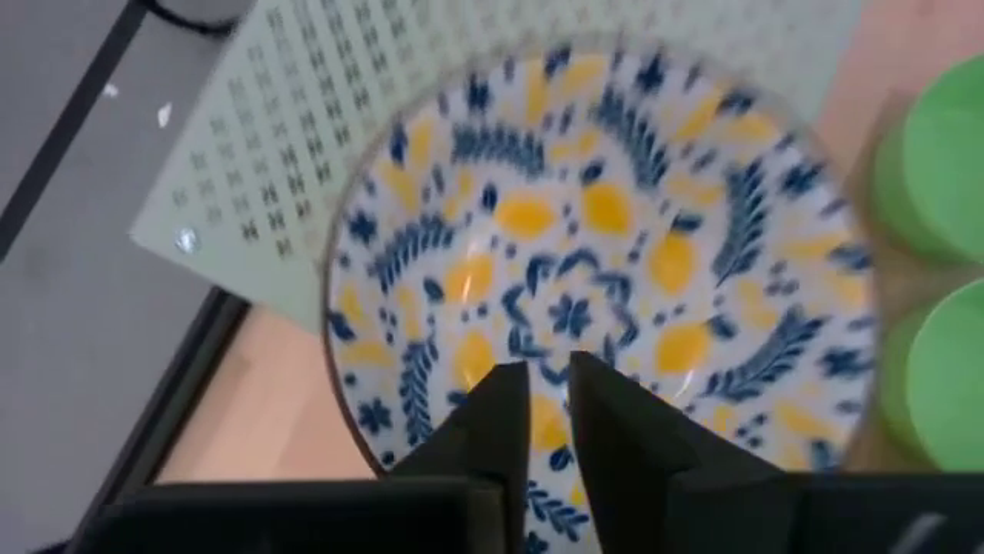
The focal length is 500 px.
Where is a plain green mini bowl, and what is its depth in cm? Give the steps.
Location: (930, 151)
Edges: (928, 88), (928, 254)
Size in pixels = 254 - 88 = 166 px
Real size ≈ 9.3 cm
Distance = focal length * real size / size in pixels = 500 * 9.3 / 166 = 28.0 cm
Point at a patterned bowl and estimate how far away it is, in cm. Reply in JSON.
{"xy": [595, 210], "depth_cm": 15.8}
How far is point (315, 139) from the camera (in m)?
0.191
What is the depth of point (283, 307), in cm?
18.2
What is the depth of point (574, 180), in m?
0.154
